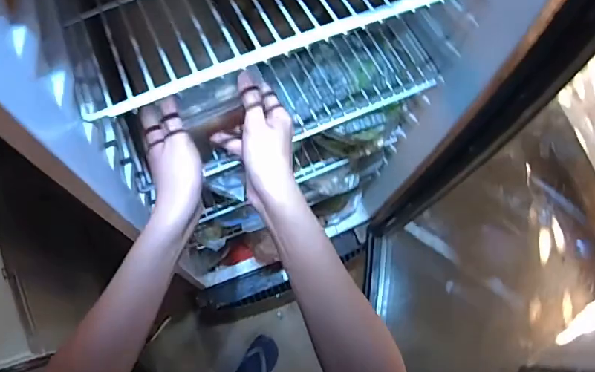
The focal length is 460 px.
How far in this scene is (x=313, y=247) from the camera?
0.440 m

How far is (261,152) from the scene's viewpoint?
45.0cm

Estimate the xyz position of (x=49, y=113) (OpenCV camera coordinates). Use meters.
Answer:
(-0.167, -0.049, 0.274)

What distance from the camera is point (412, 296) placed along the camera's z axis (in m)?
1.240

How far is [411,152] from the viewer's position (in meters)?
0.867

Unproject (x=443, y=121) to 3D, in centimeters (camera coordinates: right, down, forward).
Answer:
(24.0, -9.9, 70.7)

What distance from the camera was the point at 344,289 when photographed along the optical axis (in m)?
0.437

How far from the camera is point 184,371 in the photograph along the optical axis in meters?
1.399

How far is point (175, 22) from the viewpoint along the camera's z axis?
0.393 m

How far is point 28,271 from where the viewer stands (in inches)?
26.77

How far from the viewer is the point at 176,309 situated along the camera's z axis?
1452mm
